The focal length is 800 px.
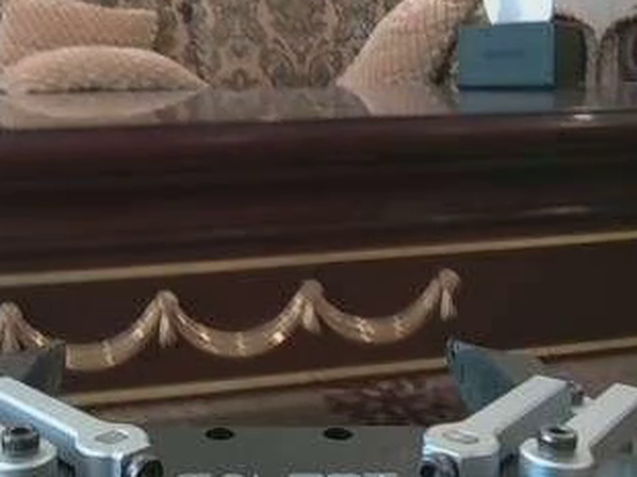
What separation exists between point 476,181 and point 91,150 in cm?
28.7

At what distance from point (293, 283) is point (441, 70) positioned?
54.46 inches

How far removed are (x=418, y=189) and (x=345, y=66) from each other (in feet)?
6.155

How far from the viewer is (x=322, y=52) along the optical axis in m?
2.395

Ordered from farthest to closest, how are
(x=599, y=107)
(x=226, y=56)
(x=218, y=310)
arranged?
(x=226, y=56) → (x=599, y=107) → (x=218, y=310)

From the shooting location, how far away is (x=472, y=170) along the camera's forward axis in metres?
0.611

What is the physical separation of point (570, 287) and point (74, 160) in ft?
1.341

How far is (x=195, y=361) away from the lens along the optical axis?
0.593 meters

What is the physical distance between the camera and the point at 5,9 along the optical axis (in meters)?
2.126

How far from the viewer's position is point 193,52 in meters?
2.335

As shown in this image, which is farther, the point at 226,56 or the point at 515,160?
the point at 226,56

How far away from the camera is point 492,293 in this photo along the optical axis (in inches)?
25.89

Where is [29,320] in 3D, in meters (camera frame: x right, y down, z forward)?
(-0.202, 0.057, 0.545)

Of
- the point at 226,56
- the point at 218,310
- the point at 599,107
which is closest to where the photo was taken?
the point at 218,310

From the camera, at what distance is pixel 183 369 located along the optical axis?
23.30 inches

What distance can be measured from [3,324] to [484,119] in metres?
0.371

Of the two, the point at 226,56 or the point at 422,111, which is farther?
the point at 226,56

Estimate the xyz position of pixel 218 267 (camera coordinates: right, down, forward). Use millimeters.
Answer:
(-73, 20, 578)

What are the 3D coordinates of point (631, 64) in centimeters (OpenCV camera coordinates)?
(71.6, -40.5, 191.5)

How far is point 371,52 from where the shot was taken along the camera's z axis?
87.20 inches

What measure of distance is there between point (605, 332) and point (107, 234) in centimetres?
42.1

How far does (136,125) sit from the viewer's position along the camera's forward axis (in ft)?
1.693
